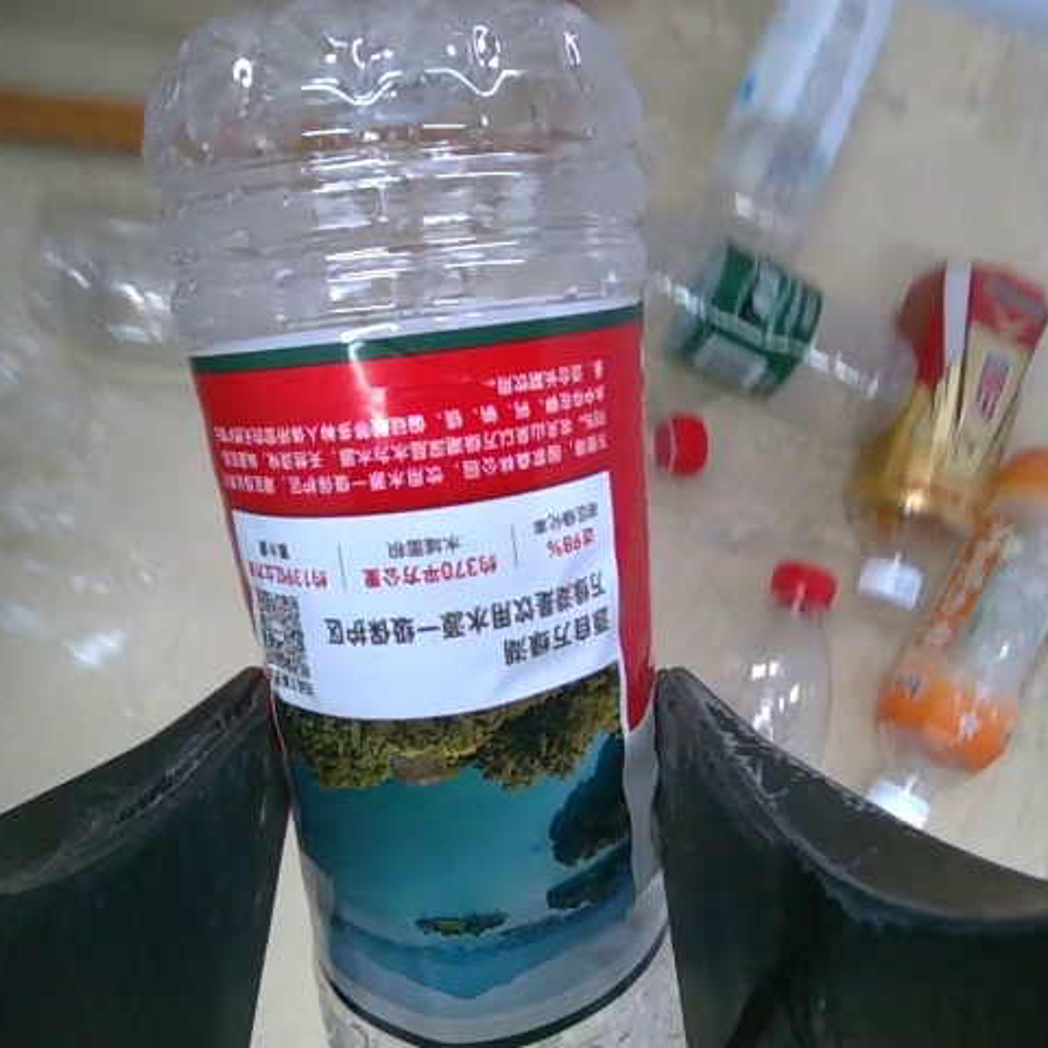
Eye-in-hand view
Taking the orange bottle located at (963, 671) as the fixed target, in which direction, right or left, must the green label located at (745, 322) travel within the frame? right
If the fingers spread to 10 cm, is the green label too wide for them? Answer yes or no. no
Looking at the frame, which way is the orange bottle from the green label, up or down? down
